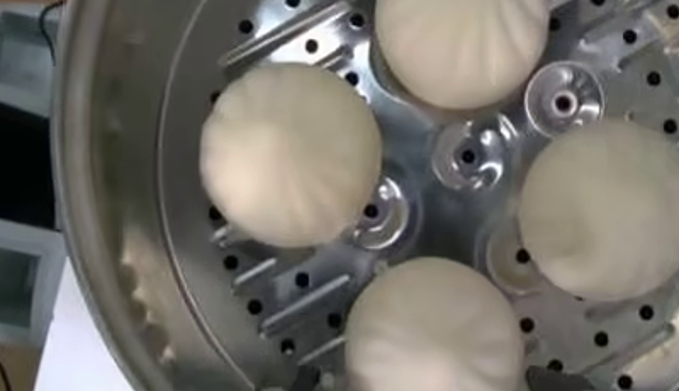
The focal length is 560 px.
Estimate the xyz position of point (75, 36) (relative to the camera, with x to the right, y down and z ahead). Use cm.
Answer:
(-9.1, -5.4, 20.8)

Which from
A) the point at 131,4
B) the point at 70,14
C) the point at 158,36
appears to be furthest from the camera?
the point at 158,36

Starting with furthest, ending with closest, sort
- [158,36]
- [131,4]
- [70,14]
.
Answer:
1. [158,36]
2. [131,4]
3. [70,14]

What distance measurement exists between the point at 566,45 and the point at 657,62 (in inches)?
1.71

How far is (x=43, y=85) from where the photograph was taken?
105.9 cm

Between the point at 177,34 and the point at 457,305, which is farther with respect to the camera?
the point at 177,34

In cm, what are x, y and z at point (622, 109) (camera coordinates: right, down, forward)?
(13.1, -4.0, 24.9)

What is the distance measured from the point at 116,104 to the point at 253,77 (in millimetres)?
54

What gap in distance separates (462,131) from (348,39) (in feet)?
0.23

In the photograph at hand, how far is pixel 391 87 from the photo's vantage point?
262 millimetres

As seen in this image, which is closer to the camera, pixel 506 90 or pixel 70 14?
pixel 70 14

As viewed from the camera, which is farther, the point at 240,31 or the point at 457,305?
the point at 240,31

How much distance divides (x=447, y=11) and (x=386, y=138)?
0.208 ft

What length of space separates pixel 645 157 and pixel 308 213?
0.431 feet

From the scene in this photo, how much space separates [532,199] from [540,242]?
0.73 inches

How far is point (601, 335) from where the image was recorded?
23.8cm

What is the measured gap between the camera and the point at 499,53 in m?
0.22

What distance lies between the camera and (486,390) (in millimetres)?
219

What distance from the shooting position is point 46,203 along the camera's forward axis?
924 millimetres

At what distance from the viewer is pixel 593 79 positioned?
25.1cm

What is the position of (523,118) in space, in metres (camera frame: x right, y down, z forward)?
(0.085, -0.035, 0.251)

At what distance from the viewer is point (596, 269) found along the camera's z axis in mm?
209

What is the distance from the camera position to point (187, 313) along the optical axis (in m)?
0.24
